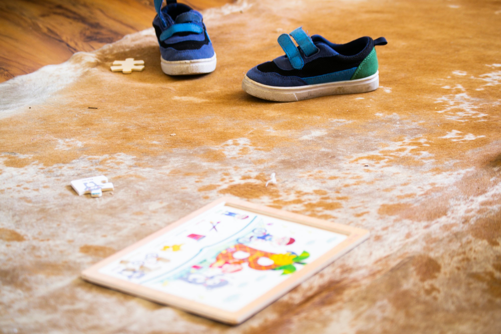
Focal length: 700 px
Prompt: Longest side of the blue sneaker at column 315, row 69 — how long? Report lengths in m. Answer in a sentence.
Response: Measured end to end, the blue sneaker at column 315, row 69 is approximately 0.17 metres.

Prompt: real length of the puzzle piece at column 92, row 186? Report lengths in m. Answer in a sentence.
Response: Judging from the image, the puzzle piece at column 92, row 186 is about 0.04 metres long.

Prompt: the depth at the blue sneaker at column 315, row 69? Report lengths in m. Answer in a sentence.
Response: In this image, the depth of the blue sneaker at column 315, row 69 is roughly 0.90 metres.

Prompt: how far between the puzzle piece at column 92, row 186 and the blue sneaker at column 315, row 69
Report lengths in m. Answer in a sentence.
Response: The Euclidean distance from the puzzle piece at column 92, row 186 to the blue sneaker at column 315, row 69 measures 0.35 metres.

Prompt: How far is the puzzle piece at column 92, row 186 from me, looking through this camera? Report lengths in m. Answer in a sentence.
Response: The puzzle piece at column 92, row 186 sits 0.68 metres from the camera.

